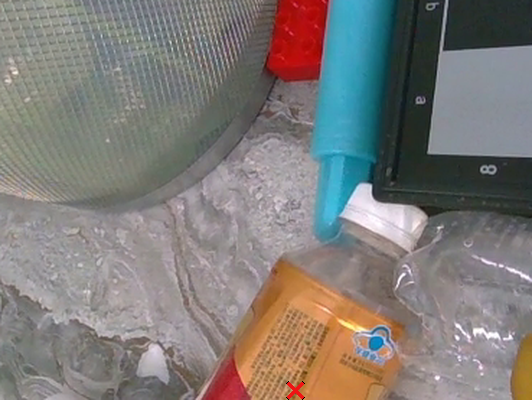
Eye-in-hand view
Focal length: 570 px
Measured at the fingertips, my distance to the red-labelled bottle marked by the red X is 10.3 centimeters.
